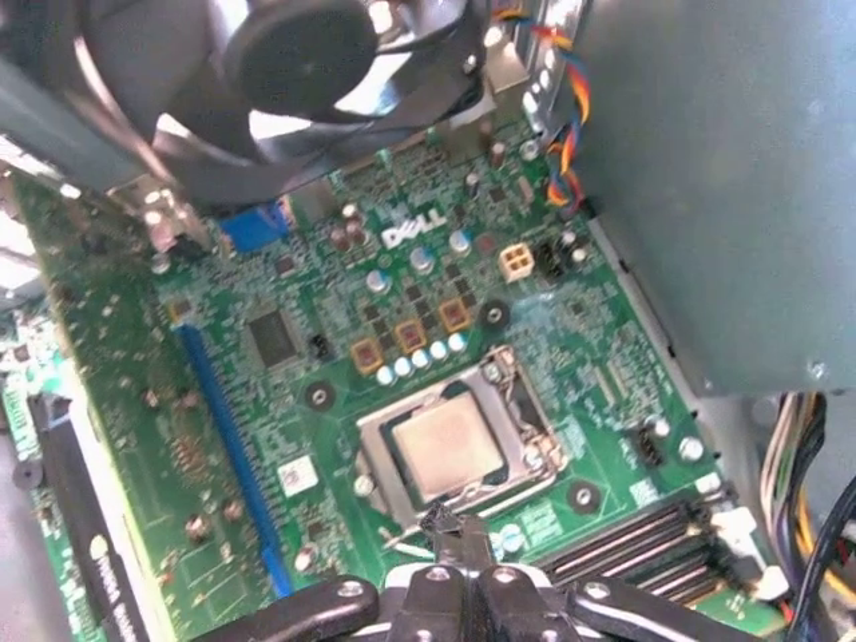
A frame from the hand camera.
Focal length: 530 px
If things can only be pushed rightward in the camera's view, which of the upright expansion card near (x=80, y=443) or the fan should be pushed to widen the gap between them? the fan
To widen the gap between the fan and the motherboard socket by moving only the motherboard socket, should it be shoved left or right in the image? right
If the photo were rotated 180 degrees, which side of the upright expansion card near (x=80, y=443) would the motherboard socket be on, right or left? left
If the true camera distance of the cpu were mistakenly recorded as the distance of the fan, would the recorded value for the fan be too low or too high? too high
